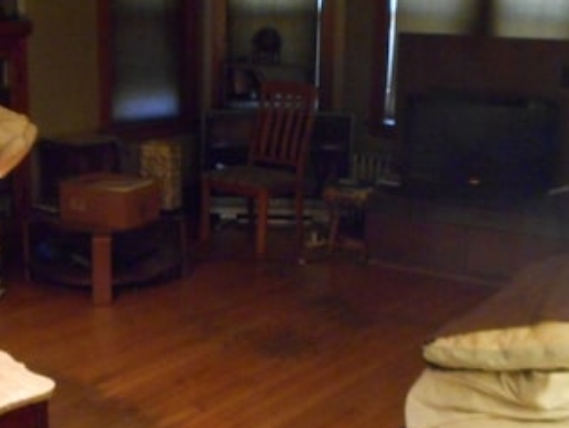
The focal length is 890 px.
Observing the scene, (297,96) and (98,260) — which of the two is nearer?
(98,260)

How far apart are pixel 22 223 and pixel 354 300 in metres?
1.91

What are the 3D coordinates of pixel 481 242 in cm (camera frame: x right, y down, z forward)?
(110, 16, 501)

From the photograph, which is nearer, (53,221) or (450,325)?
(450,325)

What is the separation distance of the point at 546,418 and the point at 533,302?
52cm

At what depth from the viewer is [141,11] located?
19.0 ft

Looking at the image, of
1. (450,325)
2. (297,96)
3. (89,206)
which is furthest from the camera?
(297,96)

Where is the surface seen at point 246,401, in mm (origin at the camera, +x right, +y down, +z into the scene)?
(-151, 745, 3561)

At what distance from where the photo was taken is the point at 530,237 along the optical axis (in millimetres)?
4887

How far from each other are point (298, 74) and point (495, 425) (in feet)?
14.8

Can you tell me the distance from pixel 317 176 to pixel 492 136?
1.26 metres

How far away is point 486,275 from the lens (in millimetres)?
5039

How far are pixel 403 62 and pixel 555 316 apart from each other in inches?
144

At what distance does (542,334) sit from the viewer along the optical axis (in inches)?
75.0

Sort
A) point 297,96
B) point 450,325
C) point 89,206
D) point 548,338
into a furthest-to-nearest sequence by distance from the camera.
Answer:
point 297,96, point 89,206, point 450,325, point 548,338

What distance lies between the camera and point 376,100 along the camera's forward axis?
239 inches

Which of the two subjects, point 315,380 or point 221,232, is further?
point 221,232

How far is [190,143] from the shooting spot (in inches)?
244

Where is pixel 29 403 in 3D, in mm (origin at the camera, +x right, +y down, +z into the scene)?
(-632, 470, 2223)

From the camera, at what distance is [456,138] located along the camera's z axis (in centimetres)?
530

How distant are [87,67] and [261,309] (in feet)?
6.42

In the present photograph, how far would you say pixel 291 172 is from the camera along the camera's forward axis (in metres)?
5.71

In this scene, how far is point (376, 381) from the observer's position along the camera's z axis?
377 cm
